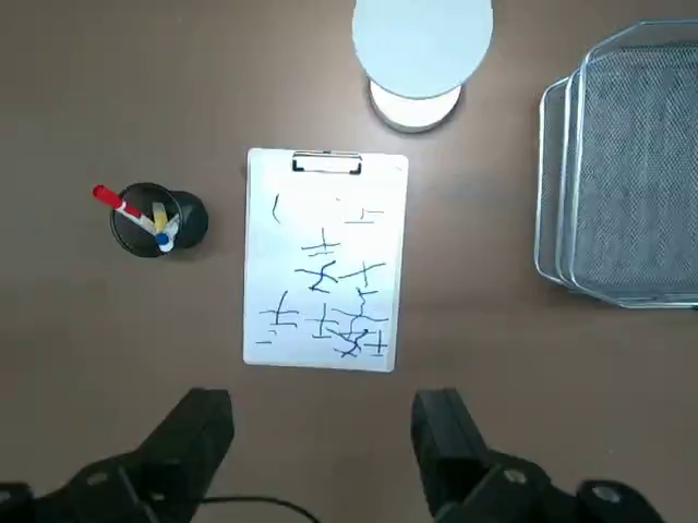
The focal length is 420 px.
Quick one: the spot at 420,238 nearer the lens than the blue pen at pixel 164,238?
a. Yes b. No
b. No
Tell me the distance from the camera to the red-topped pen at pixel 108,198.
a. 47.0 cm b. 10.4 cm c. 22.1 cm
a. 47.0 cm
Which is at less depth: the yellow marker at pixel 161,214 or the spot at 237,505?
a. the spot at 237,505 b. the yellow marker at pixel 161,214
b. the yellow marker at pixel 161,214
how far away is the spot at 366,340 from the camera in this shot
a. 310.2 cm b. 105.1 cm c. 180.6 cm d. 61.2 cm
d. 61.2 cm
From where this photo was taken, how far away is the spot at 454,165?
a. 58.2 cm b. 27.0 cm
a. 58.2 cm
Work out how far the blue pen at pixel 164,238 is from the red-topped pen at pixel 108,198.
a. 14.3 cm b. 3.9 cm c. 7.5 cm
c. 7.5 cm
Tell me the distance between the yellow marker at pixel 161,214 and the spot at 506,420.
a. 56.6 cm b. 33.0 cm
a. 56.6 cm
